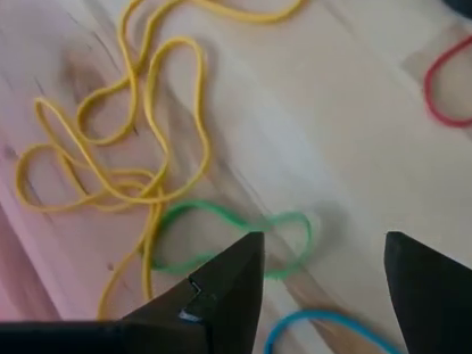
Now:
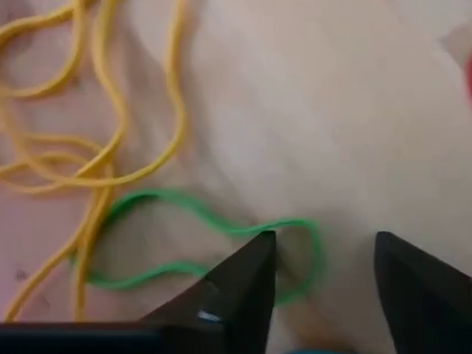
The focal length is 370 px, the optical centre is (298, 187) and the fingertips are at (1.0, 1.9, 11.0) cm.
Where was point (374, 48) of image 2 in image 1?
[347, 78]
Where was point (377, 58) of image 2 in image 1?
[350, 85]
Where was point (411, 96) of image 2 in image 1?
[379, 112]
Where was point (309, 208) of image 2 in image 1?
[305, 206]
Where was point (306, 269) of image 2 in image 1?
[304, 249]
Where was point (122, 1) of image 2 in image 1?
[162, 68]
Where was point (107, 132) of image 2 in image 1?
[157, 164]
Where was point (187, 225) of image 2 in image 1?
[216, 225]
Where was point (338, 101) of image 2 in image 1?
[322, 123]
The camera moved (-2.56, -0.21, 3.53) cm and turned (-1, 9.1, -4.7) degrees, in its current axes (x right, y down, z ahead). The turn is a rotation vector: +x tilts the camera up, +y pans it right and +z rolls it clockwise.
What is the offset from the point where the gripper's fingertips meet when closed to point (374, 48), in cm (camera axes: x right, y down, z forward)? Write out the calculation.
Match in image 1: (347, 78)
Lens distortion: small
With the camera's turn undone = (347, 78) rotated by (1, -9.1, 4.7) degrees = (297, 74)
Parallax in x = 297 - 374 = -77 px
Pixels from centre = 297 - 298 = -1 px
Depth = (focal length * move right - pixels from centre * move ahead) / parallax = (370 * (-2.56) - (-1) * 3.53) / (-77) = (-947.2 - (-3.53)) / (-77) = -943.67 / (-77) = 12.3 cm
Right of the camera = (x - centre x) * depth / focal length = (374 - 298) * 12.3 / 370 = 2.5 cm
Down from the camera = (y - centre y) * depth / focal length = (48 - 187) * 12.3 / 370 = -4.6 cm
From the fingertips = (right, down, depth) - fingertips = (2.5, -4.6, 12.3) - (1.0, 1.9, 11.0) = (1.5, -6.5, 1.3) cm
Would the fingertips close on that exact spot? no
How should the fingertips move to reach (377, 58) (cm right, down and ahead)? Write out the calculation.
Match in image 1: (350, 85)
Lens distortion: small
With the camera's turn undone = (350, 85) rotated by (1, -9.1, 4.7) degrees = (299, 81)
Parallax in x = 299 - 377 = -78 px
Pixels from centre = 299 - 298 = 1 px
Depth = (focal length * move right - pixels from centre * move ahead) / parallax = (370 * (-2.56) - 1 * 3.53) / (-78) = (-947.2 - 3.53) / (-78) = -950.73 / (-78) = 12.2 cm
Right of the camera = (x - centre x) * depth / focal length = (377 - 298) * 12.2 / 370 = 2.6 cm
Down from the camera = (y - centre y) * depth / focal length = (58 - 187) * 12.2 / 370 = -4.3 cm
From the fingertips = (right, down, depth) - fingertips = (2.6, -4.3, 12.2) - (1.0, 1.9, 11.0) = (1.6, -6.2, 1.2) cm
Would the fingertips close on that exact spot? no
